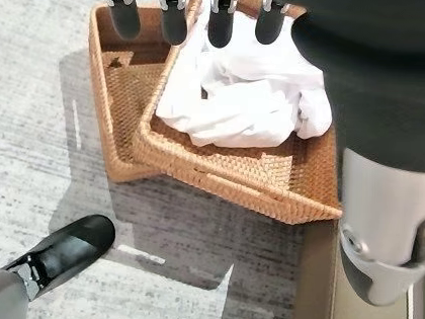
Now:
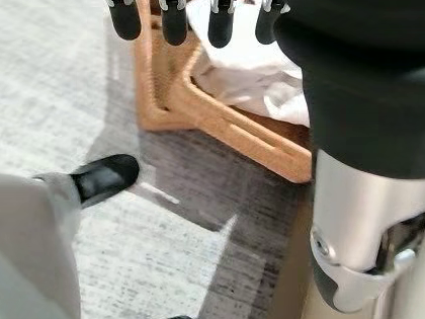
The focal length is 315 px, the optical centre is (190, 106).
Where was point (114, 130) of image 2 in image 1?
[80, 187]
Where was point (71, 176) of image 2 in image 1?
[33, 255]
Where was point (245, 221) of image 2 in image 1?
[244, 270]
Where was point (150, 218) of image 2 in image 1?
[133, 287]
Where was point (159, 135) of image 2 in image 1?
[133, 185]
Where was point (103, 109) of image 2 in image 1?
[65, 166]
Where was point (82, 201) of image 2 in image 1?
[46, 283]
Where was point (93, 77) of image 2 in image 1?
[50, 131]
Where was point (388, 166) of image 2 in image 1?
on the gripper
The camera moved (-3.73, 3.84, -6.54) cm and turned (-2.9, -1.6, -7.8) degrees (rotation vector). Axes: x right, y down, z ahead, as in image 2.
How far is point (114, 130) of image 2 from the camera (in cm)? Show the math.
In image 1: (80, 187)
Lens distortion: small
With the camera's turn undone = (80, 187) rotated by (2.9, 1.6, 7.8) degrees = (82, 155)
Parallax in x = 82 − 114 = -32 px
Pixels from centre = 82 − 190 = -108 px
Depth = (focal length × move right − pixels from centre × move ahead) ÷ parallax = (315 × (-3.73) − (-108) × (-6.54)) ÷ (-32) = (-1174.95 − 706.32) ÷ (-32) = -1881.27 ÷ (-32) = 58.8 cm
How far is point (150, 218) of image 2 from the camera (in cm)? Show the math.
In image 1: (133, 287)
Lens distortion: small
With the camera's turn undone = (133, 287) rotated by (2.9, 1.6, 7.8) degrees = (121, 257)
Parallax in y = 257 − 218 = 39 px
Pixels from centre = 257 − 106 = 151 px
Depth = (focal length × move down − pixels from centre × move ahead) ÷ parallax = (315 × 3.84 − 151 × (-6.54)) ÷ 39 = (1209.6 − (-987.54)) ÷ 39 = 2197.14 ÷ 39 = 56.3 cm
